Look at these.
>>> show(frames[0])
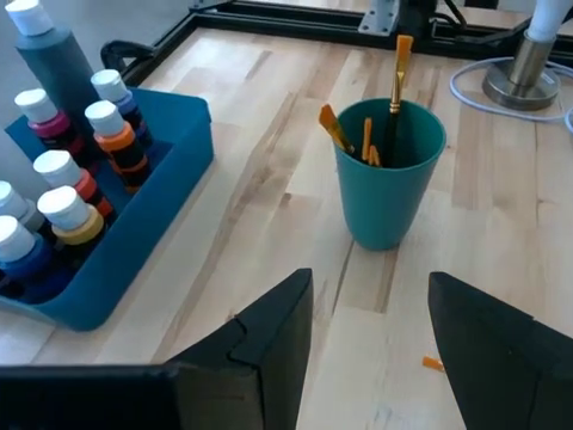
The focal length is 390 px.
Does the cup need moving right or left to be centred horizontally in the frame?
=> Left.
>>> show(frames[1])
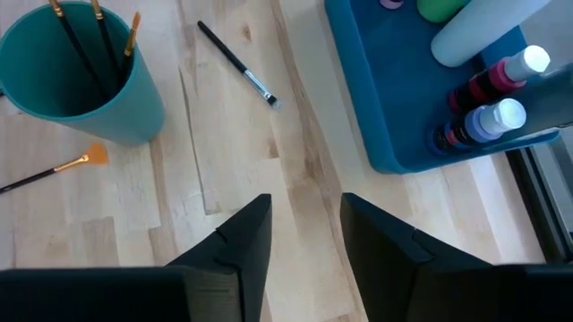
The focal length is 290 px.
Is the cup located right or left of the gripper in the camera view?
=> Left.
